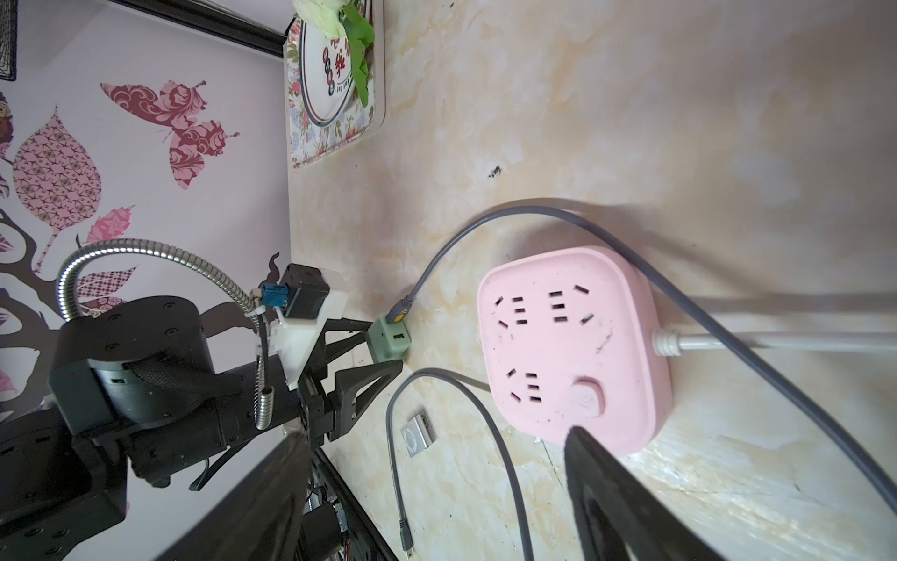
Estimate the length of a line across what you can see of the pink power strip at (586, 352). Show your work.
True size: about 9.6 cm
Edges: (488, 373), (650, 340)
Size in pixels = sqrt((650 - 488)^2 + (373 - 340)^2) = 165 px
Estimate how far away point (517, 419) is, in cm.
19.2
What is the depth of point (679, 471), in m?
0.154
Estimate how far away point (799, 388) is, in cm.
12.3
